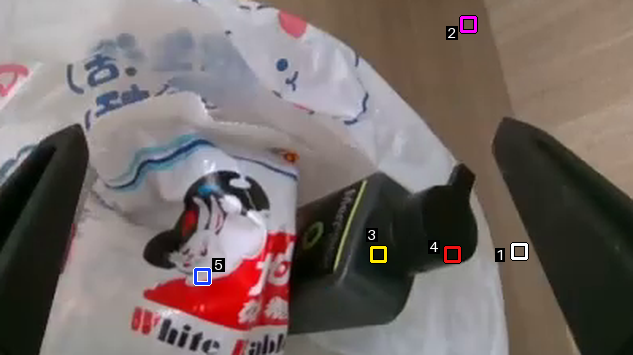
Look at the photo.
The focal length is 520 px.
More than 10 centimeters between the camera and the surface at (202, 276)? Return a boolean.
true
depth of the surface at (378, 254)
22.4 centimeters
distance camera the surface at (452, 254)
20.9 centimeters
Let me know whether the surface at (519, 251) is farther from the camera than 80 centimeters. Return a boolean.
false
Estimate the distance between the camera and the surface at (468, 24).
52.2 centimeters
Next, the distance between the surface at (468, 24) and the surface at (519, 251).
21.9 centimeters
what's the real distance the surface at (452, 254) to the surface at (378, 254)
3.0 centimeters
